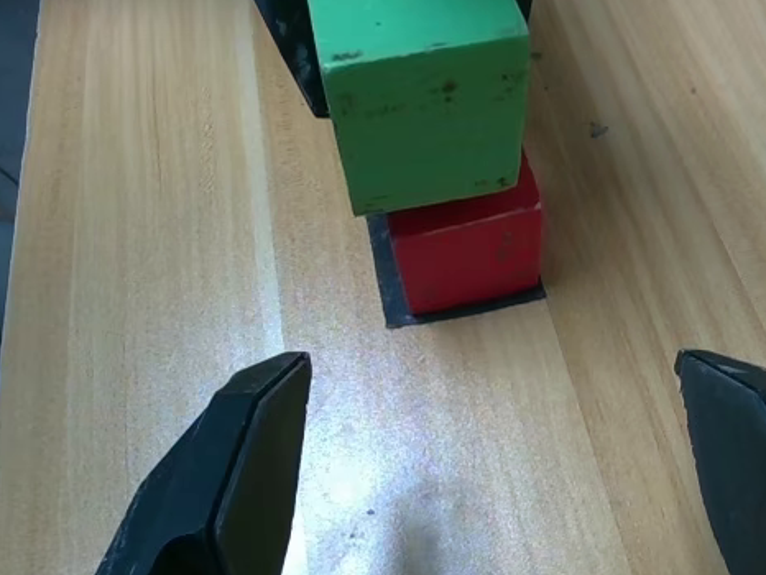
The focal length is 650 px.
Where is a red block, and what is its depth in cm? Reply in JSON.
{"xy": [466, 252], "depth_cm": 17.4}
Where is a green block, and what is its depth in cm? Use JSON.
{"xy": [423, 41], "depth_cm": 12.2}
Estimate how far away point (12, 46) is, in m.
1.50
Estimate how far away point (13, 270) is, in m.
0.22
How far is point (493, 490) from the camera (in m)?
0.17
